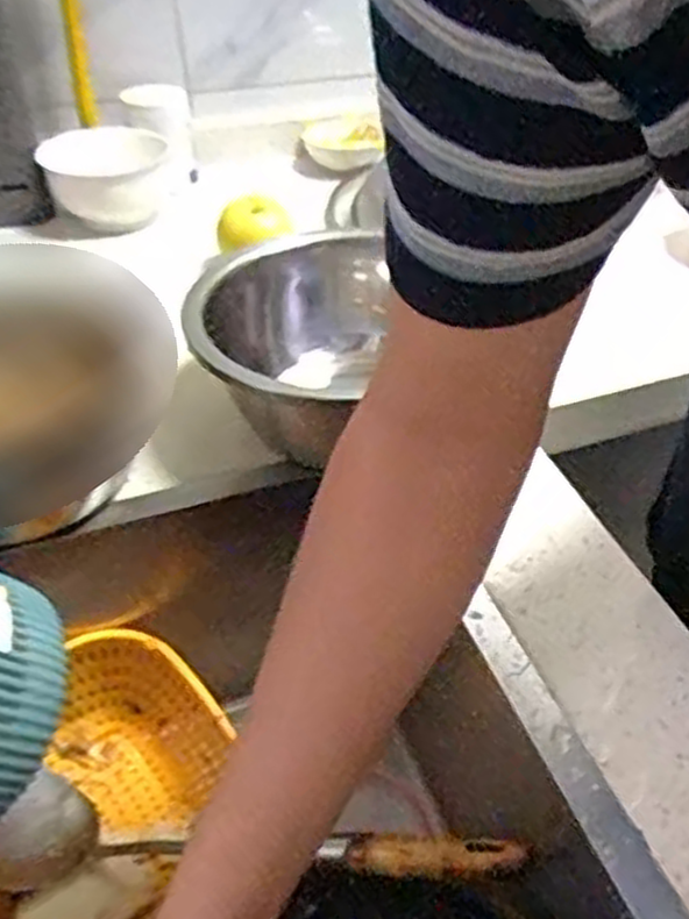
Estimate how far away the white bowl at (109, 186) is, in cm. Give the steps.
Edges: (34, 160), (168, 160)
Actual span ≈ 14.4 cm
Span in pixels = 168 − 34 = 134 px
Focal length ≈ 870 px
Depth = focal length × actual span / span in pixels = 870 × 14.4 / 134 = 93.5 cm
